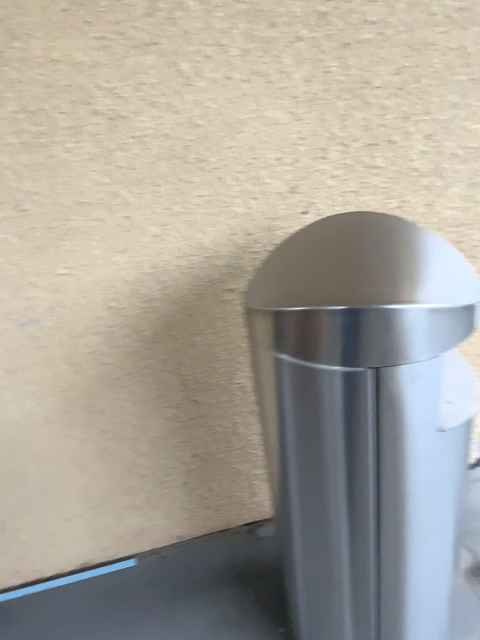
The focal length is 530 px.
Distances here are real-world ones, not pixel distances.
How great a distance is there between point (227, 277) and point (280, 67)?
49 cm

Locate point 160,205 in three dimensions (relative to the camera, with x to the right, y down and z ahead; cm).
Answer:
(-18, -24, 120)

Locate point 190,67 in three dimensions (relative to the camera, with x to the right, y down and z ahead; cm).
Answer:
(-10, -50, 108)

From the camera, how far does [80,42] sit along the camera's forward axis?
40.2 inches

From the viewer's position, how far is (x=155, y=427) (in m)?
1.48

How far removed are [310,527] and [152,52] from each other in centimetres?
96

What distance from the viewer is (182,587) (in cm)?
154

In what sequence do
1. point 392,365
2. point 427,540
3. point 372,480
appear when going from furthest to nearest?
1. point 427,540
2. point 372,480
3. point 392,365

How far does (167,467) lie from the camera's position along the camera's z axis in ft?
5.09

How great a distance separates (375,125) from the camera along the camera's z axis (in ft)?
3.96

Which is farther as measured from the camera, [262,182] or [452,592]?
[452,592]

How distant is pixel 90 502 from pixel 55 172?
3.14 ft

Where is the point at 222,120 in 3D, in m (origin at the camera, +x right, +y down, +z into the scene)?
(-0.04, -0.41, 1.14)

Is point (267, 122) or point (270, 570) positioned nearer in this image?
point (267, 122)

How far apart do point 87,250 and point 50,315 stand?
19 centimetres

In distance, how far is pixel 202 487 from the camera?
1.62 meters

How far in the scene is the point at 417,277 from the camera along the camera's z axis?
0.80m

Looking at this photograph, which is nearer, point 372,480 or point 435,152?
point 372,480

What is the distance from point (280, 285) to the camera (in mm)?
840

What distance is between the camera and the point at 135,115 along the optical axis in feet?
3.61

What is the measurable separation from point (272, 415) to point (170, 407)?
1.08 ft

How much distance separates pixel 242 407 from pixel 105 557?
0.67m

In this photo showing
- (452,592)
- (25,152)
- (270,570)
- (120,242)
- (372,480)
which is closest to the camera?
(372,480)
